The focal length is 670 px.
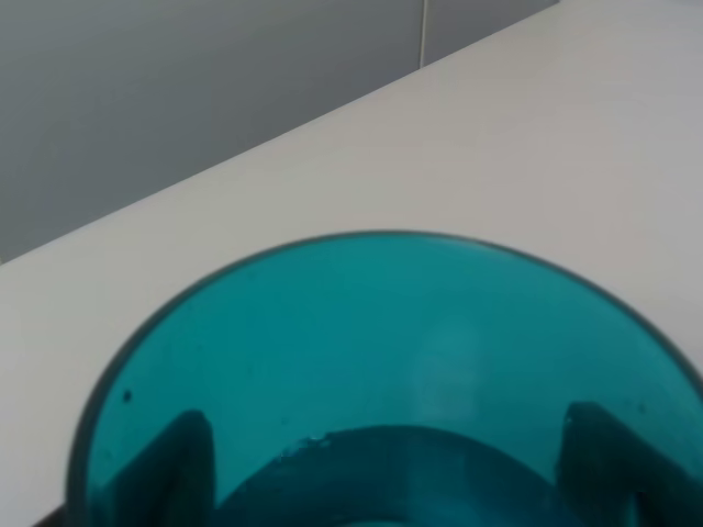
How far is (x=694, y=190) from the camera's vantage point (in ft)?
1.045

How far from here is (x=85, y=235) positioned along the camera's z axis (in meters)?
0.269

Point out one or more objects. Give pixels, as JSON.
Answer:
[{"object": "cup", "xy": [385, 352]}]

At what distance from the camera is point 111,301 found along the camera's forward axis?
0.234 metres

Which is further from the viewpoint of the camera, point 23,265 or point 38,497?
point 23,265

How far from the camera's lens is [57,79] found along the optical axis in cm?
36.4

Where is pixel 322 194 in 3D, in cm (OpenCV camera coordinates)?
(-1.2, -2.9, 30.2)

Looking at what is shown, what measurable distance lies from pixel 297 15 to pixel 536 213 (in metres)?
0.258

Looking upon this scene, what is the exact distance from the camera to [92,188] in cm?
40.3

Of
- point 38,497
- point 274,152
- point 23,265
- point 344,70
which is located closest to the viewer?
point 38,497

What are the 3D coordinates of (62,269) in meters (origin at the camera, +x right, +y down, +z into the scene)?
(-0.107, 0.004, 0.249)

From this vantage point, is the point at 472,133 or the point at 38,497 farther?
the point at 472,133

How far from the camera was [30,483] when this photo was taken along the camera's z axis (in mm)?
172

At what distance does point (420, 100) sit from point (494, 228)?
142 mm

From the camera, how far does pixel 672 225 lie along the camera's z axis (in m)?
0.291

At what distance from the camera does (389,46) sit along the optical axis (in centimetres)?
54.6

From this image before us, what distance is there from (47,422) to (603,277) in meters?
0.197

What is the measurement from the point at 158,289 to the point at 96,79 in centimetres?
19.3
